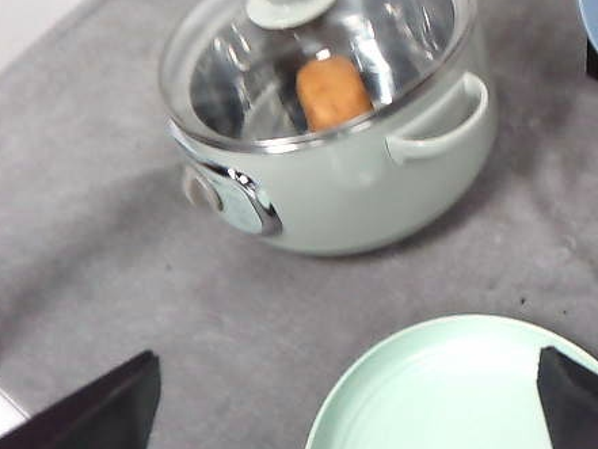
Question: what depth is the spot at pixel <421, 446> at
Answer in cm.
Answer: 37.0 centimeters.

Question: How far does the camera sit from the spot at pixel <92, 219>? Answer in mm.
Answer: 621 millimeters.

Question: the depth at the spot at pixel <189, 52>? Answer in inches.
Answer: 19.5 inches.

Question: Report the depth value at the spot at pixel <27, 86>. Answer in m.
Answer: 0.827 meters.

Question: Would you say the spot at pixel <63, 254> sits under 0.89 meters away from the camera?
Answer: Yep.

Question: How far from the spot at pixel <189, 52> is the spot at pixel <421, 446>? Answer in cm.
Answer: 34.1 centimeters.

